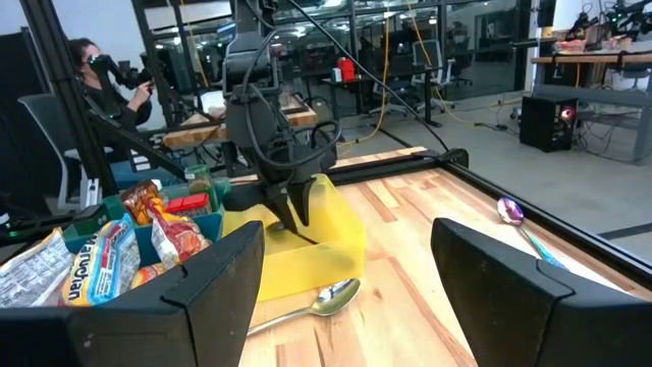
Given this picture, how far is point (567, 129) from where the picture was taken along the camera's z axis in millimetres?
3306

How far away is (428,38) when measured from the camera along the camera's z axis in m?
4.351

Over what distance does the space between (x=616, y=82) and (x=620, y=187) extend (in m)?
1.380

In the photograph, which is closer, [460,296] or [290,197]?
[460,296]

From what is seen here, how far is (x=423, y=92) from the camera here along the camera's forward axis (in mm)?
4710

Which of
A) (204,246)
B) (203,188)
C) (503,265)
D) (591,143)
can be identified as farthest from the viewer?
(591,143)

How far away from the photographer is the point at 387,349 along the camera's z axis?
33.4cm

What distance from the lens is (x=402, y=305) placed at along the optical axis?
387mm

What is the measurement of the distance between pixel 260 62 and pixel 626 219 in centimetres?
264.3

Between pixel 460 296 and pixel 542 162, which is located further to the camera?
pixel 542 162

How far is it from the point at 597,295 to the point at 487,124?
16.205 feet

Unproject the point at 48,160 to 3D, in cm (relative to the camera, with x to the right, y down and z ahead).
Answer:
(-264.8, -21.7, 319.0)

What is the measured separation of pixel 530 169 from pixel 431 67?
1.894 m

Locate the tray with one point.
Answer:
[341, 234]

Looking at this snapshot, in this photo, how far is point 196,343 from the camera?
0.210 ft

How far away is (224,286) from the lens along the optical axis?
7.6 centimetres

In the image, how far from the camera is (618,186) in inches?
100.06

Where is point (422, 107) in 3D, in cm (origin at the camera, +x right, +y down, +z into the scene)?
(141.8, -108.3, 478.8)
